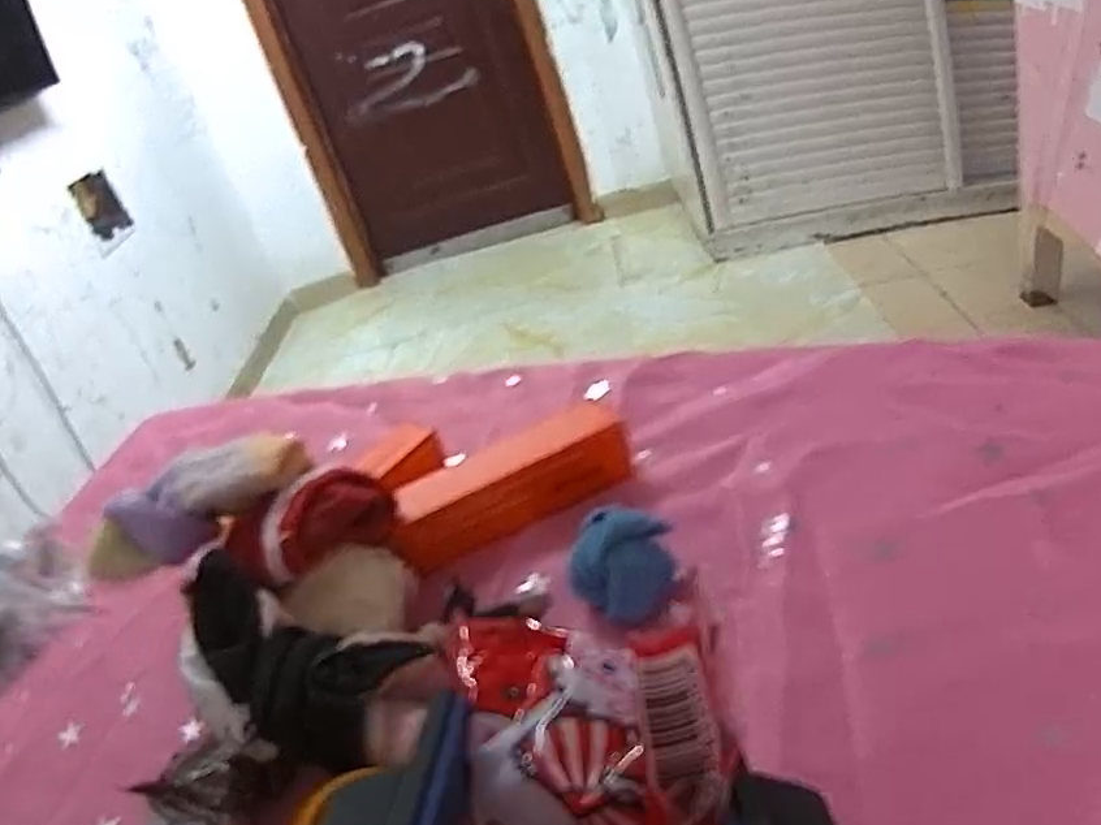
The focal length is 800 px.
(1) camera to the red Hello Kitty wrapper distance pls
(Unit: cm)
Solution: 10.4
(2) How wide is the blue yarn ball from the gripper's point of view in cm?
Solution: 3.4
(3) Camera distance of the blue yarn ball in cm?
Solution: 23.7
